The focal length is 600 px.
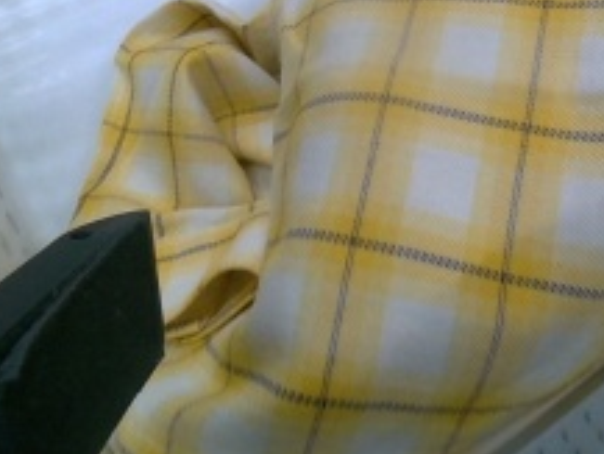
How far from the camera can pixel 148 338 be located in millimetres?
90

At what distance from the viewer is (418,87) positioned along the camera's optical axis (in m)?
0.12

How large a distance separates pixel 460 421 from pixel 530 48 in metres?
0.08

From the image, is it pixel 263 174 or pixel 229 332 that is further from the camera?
pixel 263 174

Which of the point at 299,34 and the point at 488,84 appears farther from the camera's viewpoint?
the point at 299,34

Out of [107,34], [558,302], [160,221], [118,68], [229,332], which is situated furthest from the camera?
[107,34]

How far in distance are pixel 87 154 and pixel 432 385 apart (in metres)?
0.16

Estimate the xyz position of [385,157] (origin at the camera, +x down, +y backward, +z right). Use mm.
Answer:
(-14, -116, 16)

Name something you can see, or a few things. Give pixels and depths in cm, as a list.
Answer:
- yellow plaid cloth [449, 207]: 11.2 cm

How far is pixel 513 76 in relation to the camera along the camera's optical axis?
0.382 feet

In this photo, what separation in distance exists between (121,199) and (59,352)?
13.8 centimetres

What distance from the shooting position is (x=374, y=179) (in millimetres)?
115

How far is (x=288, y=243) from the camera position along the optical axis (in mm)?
121

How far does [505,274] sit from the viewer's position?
0.11m

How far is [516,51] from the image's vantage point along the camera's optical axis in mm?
118

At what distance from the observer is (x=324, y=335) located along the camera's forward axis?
0.11m

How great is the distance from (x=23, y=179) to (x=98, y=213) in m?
0.04

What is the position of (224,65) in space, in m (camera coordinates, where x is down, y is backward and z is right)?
(-0.053, -0.200, -0.025)
